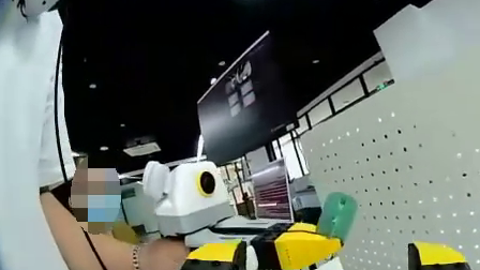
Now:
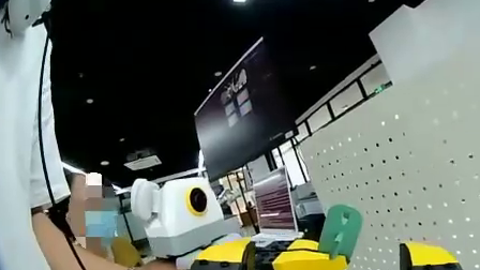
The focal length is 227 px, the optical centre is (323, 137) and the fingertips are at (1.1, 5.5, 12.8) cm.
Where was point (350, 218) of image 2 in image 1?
[346, 204]
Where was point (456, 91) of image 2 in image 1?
[458, 90]
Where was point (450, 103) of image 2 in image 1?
[451, 101]
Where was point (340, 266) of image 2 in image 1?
[335, 247]
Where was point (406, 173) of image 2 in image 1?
[401, 168]
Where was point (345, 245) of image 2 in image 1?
[340, 228]
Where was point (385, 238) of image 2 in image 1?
[377, 230]
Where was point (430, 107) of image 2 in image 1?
[431, 105]
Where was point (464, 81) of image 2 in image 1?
[467, 81]
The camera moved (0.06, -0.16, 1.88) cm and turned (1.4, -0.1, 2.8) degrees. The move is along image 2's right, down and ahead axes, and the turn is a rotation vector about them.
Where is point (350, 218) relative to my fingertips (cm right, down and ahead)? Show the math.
In image 1: (346, 204)
Lens distortion: too large to triangulate
Depth by eye ≈ 14.7 cm
Right of the camera ≈ 1.8 cm
Down from the camera ≈ 5.5 cm
Offset = (right, down, depth) − fingertips = (1.8, 5.5, 14.7) − (1.1, 5.5, 12.8) = (0.7, 0.0, 1.9) cm
Between the fingers? no
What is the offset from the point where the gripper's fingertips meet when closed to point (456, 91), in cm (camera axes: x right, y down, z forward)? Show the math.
In image 1: (458, 90)
Lens distortion: too large to triangulate
Depth by eye ≈ 21.5 cm
Right of the camera ≈ 14.6 cm
Down from the camera ≈ -5.1 cm
Offset = (right, down, depth) − fingertips = (14.6, -5.1, 21.5) − (1.1, 5.5, 12.8) = (13.5, -10.6, 8.7) cm
Between the fingers? no
